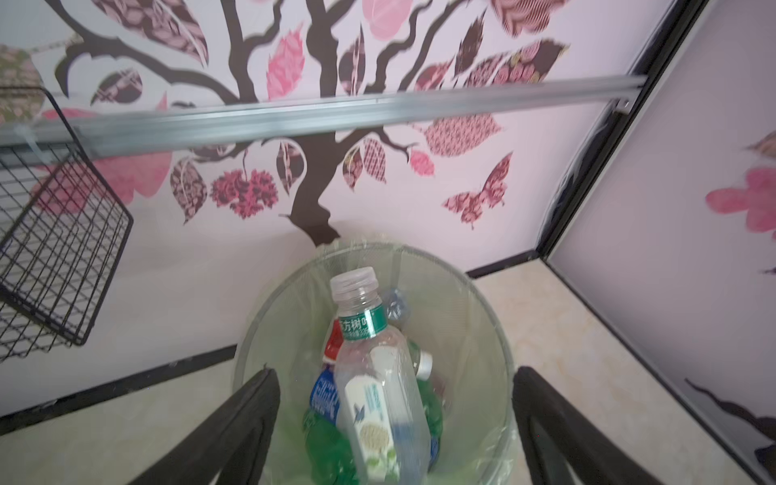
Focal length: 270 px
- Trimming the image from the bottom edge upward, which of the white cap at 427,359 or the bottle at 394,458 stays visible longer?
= the white cap
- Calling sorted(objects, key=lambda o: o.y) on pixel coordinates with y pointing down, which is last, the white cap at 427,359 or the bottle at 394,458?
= the bottle
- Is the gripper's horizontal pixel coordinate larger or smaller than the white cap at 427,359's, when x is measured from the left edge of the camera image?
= smaller
